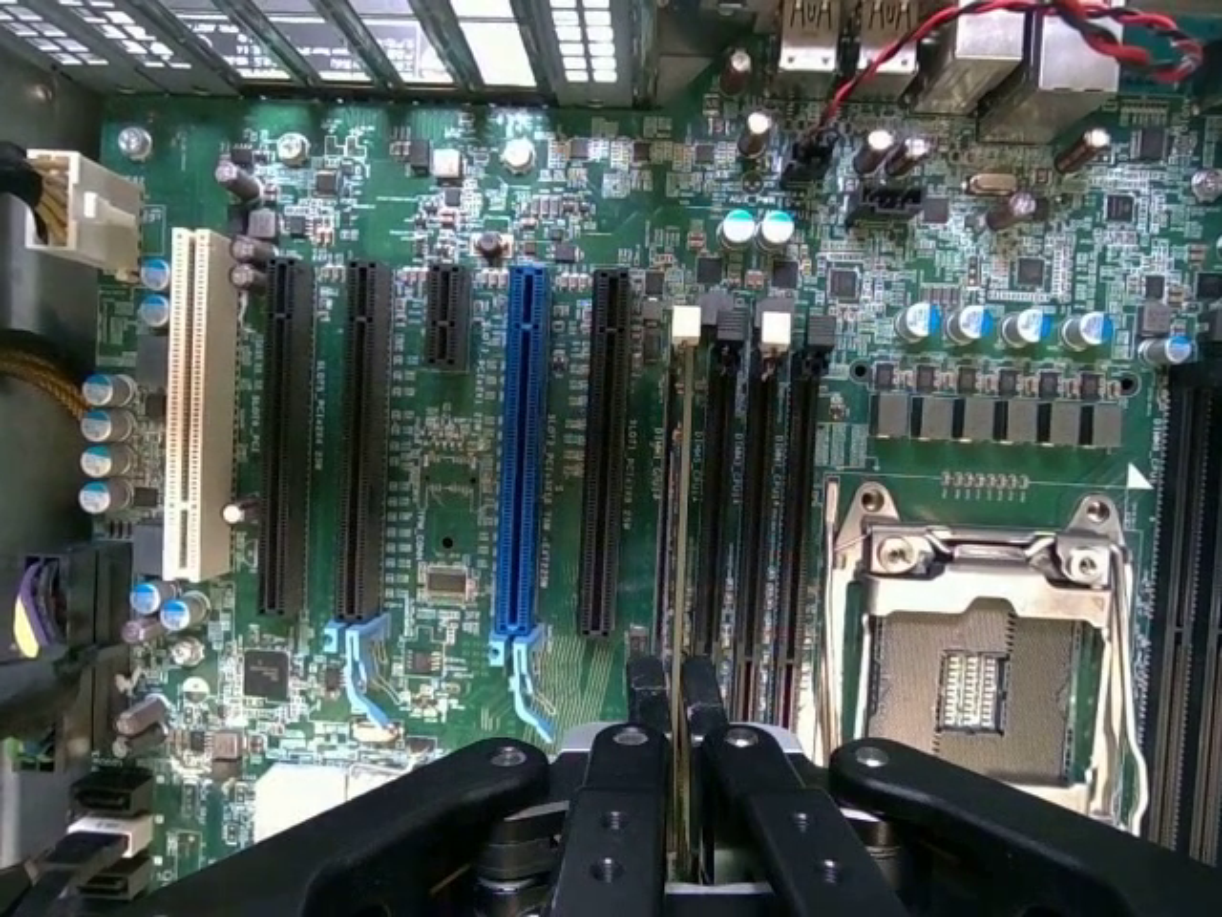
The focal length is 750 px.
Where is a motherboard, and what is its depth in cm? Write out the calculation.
Location: (587, 392)
Edges: (88, 493), (1164, 442)
Size in pixels = sqrt((1164 - 88)^2 + (493 - 442)^2) = 1077 px
True size: about 27.1 cm
Depth = focal length * true size / size in pixels = 750 * 27.1 / 1077 = 18.9 cm
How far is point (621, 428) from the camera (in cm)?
18.8
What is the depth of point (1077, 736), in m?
0.19
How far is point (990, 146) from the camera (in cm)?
18.5
